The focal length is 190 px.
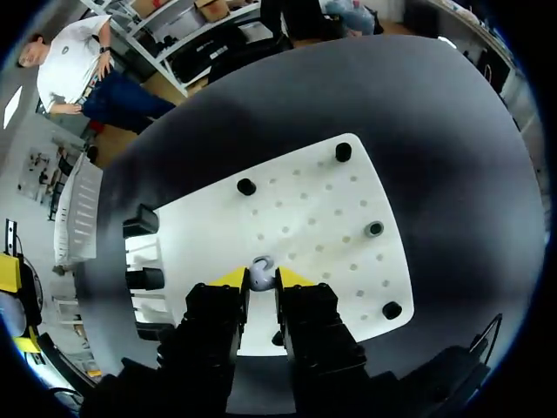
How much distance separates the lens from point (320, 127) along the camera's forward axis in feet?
0.50

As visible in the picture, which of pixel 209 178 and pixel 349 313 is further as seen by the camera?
pixel 209 178

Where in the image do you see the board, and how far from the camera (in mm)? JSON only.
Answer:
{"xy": [322, 209], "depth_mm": 129}

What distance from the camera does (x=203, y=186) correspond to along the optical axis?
17.8cm

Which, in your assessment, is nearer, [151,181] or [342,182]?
[342,182]

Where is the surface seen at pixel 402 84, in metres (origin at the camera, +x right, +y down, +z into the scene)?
(0.151, -0.134, 0.133)

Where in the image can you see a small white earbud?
[261,273]

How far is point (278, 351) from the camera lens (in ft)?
0.36

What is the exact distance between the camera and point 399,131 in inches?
4.97

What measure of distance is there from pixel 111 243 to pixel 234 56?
0.74 m

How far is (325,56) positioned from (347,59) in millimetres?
31

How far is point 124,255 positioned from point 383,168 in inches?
13.10

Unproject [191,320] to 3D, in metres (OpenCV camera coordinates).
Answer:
(-0.033, 0.051, 0.063)

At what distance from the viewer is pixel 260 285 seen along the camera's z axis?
0.10 metres

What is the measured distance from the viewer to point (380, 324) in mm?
92

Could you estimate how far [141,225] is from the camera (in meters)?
0.15

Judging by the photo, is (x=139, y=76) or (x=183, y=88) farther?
(x=139, y=76)

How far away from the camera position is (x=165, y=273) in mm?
160

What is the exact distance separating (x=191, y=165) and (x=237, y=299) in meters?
0.16
